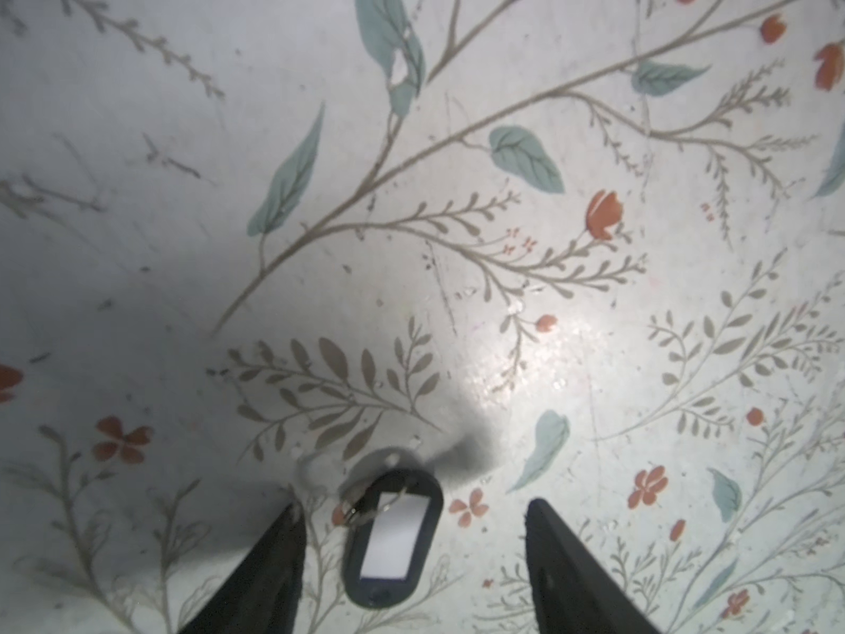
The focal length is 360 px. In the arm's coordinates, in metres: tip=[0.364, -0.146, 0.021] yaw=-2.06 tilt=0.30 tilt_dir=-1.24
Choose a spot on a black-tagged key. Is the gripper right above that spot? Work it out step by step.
Black-tagged key: pixel (390, 540)
Going straight down, the gripper lands at: (409, 511)
Offset right in the image ≈ -0.005 m
Offset up in the image ≈ -0.010 m
Image right, in the arm's axes = (cos(yaw), sin(yaw)) = (cos(-2.06), sin(-2.06)) = (-0.470, -0.883)
Image up, in the arm's axes = (-sin(yaw), cos(yaw)) = (0.883, -0.470)
Move = offset right × image right + offset up × image up = -0.005 × (-0.470, -0.883) + (-0.010) × (0.883, -0.470) = (-0.006, 0.009) m
New position = tip + move = (0.364, -0.146) + (-0.006, 0.009) = (0.358, -0.137) m
Distance to move = √((-0.006)² + 0.009²) = 0.011 m
Lined up (within 0.02 m)? 0.011 < 0.02, so yes
